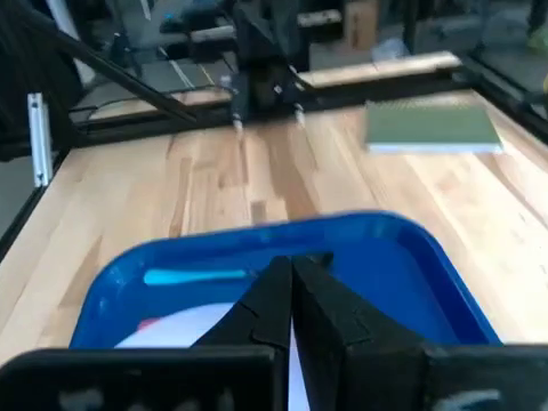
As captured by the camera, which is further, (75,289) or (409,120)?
(409,120)

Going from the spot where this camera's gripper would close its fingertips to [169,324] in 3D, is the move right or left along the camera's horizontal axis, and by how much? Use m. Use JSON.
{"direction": "left", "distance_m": 0.094}

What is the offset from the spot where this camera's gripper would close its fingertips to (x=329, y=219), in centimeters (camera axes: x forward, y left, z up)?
(30.2, -5.4, 0.3)

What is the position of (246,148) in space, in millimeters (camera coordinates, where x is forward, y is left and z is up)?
(589, 45, 89)

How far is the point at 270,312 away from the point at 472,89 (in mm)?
717

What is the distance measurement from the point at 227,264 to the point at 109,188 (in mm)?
257

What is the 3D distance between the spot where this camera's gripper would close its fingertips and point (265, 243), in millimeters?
304

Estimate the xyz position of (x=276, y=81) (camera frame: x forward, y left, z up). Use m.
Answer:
(0.628, -0.004, 0.209)

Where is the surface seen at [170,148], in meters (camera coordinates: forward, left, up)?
(0.614, 0.173, 0.094)

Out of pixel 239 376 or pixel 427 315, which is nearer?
pixel 239 376

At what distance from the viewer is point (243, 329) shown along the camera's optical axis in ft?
0.206

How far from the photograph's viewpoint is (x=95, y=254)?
437 mm

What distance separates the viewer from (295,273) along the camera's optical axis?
0.299ft

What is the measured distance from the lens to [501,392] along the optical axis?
0.037 metres

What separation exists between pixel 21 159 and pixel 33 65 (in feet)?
0.643

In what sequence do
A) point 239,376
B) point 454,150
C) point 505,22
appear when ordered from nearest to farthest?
point 239,376 < point 454,150 < point 505,22

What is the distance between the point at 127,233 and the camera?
461 mm

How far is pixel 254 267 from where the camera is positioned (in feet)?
1.298

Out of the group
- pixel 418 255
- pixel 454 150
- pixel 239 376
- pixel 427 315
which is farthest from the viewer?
pixel 454 150

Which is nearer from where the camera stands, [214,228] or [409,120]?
[214,228]

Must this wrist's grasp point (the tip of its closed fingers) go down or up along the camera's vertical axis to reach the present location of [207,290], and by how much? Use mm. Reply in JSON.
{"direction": "down", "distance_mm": 69}

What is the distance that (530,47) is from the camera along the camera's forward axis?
2.874 metres

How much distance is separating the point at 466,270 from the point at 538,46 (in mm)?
3309

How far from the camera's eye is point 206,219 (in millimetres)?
466

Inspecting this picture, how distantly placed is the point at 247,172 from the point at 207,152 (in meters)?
0.095

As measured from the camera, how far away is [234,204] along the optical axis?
485mm

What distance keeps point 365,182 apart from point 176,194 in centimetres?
25.8
